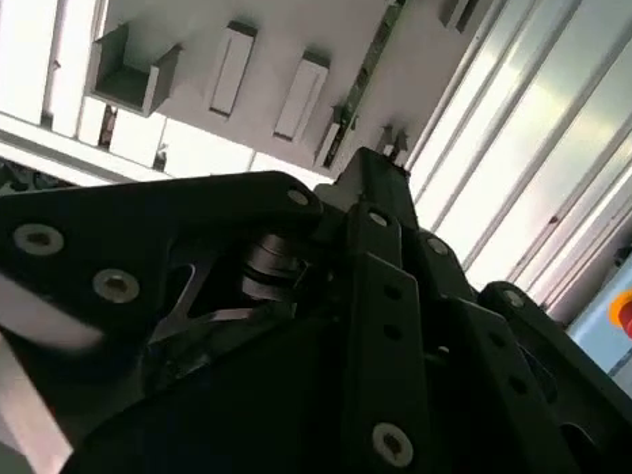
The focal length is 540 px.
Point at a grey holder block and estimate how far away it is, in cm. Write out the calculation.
Pixel: (128, 87)
Opposite edges: (91, 54), (171, 84)
Size in the image = √((171 − 91)² + (84 − 54)²) = 85 px
Physical size ≈ 4.6 cm
Depth = focal length × physical size / size in the image = 540 × 4.6 / 85 = 29.2 cm
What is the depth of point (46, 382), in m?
0.068
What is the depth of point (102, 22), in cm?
32.7
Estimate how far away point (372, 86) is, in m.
0.335
